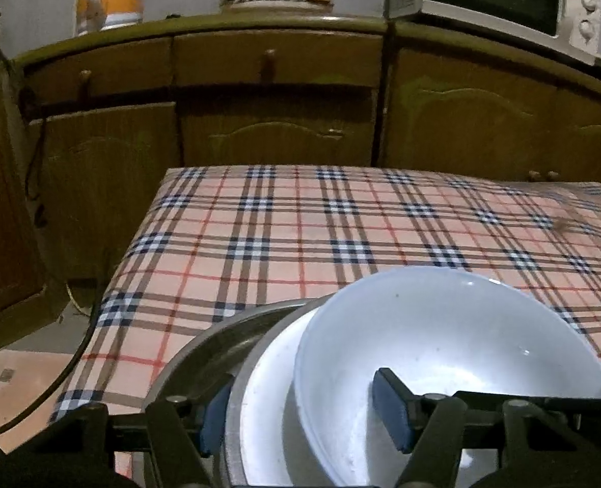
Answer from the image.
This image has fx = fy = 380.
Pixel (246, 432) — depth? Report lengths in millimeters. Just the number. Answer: 98
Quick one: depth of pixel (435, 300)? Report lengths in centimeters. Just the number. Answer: 16.4
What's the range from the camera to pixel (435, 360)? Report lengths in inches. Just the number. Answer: 6.3
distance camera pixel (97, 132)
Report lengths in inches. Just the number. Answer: 26.0
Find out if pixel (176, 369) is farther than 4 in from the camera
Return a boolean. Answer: true
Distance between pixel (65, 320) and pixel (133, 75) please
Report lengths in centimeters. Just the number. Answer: 64.1
